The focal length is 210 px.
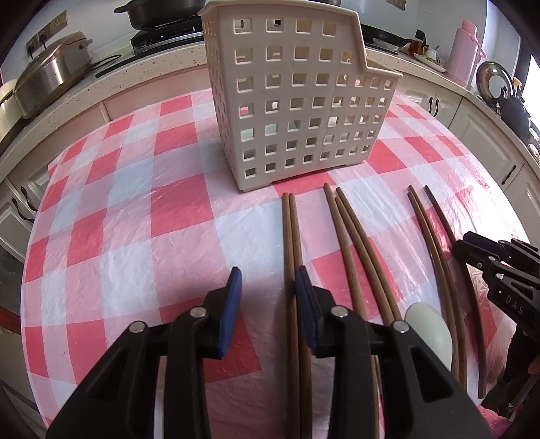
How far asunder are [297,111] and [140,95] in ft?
1.091

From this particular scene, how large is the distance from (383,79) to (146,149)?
10.47 inches

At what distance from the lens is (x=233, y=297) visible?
0.091m

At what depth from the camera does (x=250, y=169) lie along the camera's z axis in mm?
159

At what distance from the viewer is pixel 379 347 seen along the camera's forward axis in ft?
0.198

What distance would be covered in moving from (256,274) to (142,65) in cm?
36.3

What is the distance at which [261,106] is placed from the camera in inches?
4.50

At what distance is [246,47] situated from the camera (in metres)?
0.079

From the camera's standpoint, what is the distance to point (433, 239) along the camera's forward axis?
0.153 meters

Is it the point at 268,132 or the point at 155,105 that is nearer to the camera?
the point at 268,132

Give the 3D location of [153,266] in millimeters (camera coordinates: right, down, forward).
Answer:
(-88, 34, 138)

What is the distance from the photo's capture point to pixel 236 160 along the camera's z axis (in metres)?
0.145

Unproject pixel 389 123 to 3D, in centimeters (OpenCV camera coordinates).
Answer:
(19.6, -16.1, 27.0)

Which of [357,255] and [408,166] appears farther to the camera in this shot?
[408,166]

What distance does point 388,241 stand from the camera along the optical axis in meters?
0.153

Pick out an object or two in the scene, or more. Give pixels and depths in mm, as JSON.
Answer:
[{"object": "perforated cream utensil basket", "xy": [296, 102], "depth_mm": 120}]

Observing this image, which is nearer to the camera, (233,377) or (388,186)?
(233,377)

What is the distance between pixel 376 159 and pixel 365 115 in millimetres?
78
